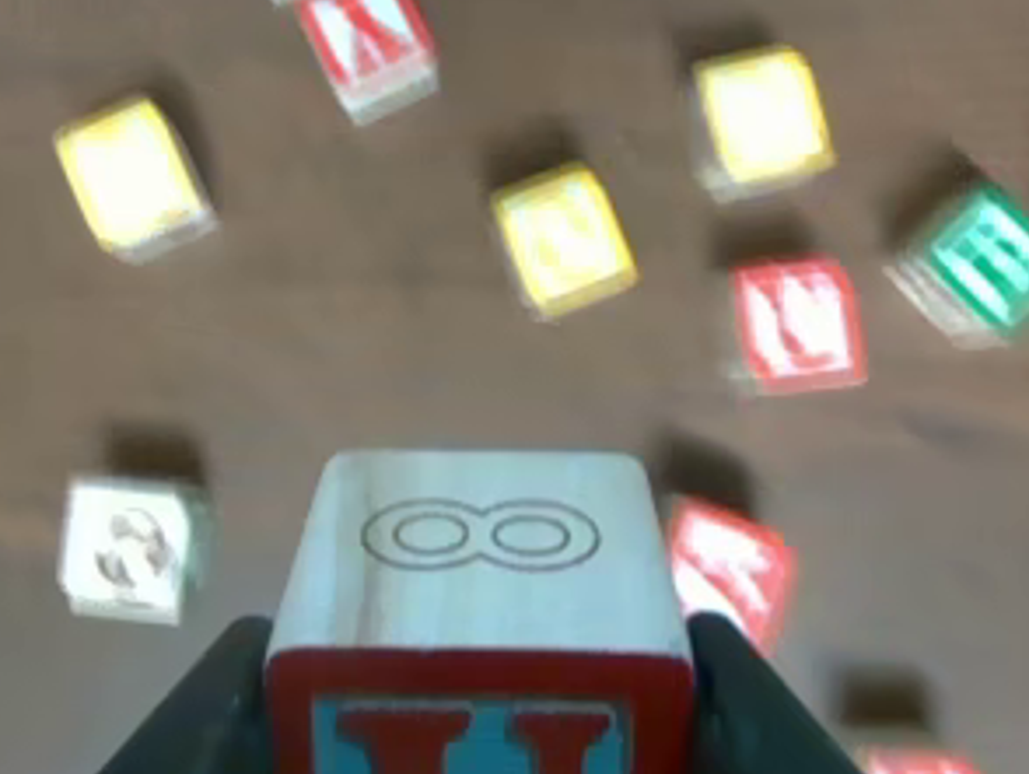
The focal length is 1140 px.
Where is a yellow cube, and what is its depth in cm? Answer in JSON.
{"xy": [554, 215], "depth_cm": 32.2}
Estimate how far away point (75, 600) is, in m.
0.338
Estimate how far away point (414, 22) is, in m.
0.326
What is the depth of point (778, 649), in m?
0.337
